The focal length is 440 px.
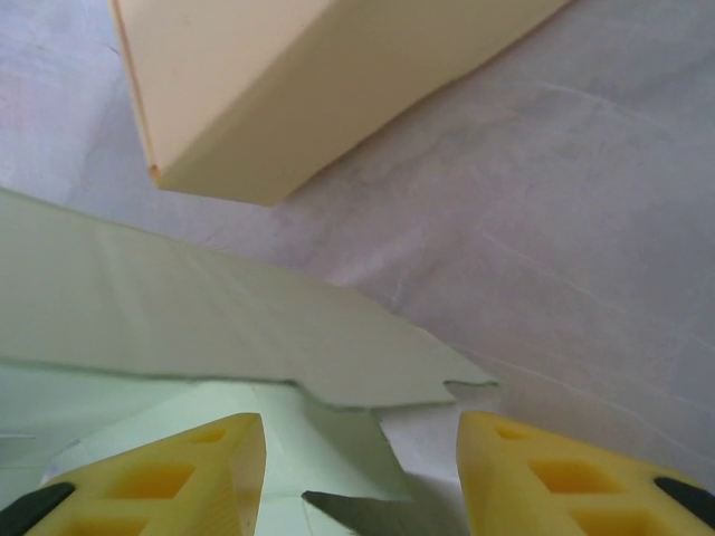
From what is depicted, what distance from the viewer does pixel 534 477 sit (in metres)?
0.064

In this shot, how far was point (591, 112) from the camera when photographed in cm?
8.8

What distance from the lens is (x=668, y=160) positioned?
0.081m

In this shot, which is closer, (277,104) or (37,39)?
(277,104)

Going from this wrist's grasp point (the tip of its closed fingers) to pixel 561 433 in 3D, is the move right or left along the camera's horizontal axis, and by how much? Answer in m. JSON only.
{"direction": "right", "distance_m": 0.043}

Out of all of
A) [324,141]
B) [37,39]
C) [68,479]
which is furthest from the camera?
[37,39]

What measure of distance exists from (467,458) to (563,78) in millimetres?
80

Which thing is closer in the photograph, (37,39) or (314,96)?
(314,96)

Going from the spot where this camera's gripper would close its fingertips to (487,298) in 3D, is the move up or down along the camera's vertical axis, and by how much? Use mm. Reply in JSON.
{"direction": "up", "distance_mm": 28}

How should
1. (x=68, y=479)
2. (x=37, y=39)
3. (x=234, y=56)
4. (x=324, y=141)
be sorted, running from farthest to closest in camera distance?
(x=37, y=39)
(x=324, y=141)
(x=234, y=56)
(x=68, y=479)

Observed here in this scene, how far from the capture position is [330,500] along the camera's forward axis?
129 mm

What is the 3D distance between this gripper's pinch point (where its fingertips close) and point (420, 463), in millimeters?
29

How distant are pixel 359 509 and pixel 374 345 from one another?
60 mm

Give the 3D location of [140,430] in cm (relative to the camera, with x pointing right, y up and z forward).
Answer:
(-9.2, -7.0, 18.8)

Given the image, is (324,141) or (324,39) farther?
(324,141)

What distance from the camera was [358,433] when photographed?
0.391 ft

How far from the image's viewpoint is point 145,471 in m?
0.071

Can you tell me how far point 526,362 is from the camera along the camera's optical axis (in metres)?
0.096

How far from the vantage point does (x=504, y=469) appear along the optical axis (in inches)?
2.59

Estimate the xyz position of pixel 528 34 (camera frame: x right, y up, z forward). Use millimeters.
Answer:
(38, 51, 95)

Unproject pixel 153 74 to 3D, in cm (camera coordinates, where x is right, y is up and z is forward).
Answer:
(-4.7, 4.6, 10.3)

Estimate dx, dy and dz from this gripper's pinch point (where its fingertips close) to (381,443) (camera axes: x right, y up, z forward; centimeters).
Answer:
(0.6, -1.2, 2.4)

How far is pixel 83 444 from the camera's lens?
0.729 feet

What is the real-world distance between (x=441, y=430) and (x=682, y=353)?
2.12 inches

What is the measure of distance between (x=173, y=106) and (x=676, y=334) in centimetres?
11.3

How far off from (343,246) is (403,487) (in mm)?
67

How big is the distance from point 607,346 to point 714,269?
0.023 m
